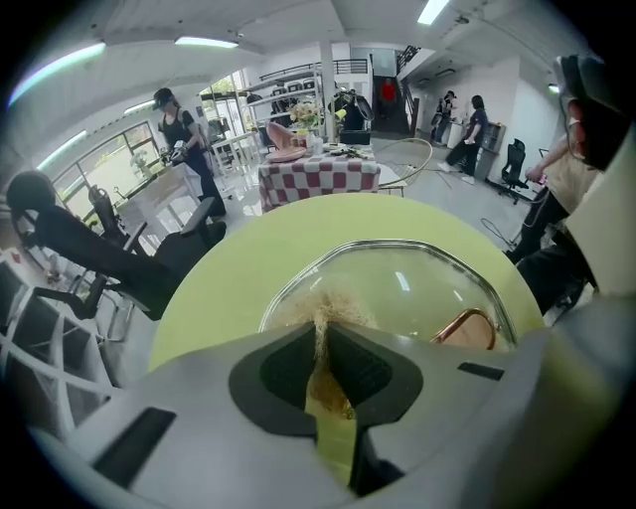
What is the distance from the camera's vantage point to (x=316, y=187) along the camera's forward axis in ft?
2.489

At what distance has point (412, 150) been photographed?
3.212 metres

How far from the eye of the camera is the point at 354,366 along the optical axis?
0.074 metres

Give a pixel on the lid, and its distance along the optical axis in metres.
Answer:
(406, 277), 0.173 metres

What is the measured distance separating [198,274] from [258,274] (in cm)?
10.7

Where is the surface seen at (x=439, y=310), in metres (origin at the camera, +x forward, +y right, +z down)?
(0.141, 0.140, 0.070)

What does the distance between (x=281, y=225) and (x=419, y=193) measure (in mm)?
2271

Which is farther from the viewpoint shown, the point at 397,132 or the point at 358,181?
the point at 397,132

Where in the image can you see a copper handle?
[465,327]

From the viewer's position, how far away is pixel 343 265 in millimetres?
190

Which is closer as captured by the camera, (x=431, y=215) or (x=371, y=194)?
(x=431, y=215)

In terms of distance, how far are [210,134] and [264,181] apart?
5.946 metres

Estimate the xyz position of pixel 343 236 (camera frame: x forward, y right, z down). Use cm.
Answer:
(22.9, 3.7, -2.3)

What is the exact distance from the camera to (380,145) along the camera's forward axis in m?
3.219

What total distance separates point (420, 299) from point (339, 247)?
0.397ft

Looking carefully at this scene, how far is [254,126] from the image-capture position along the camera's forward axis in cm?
323.5

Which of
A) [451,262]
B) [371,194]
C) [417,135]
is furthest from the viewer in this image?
[417,135]

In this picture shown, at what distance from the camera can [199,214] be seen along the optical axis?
517mm

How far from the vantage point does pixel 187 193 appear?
1.206 meters
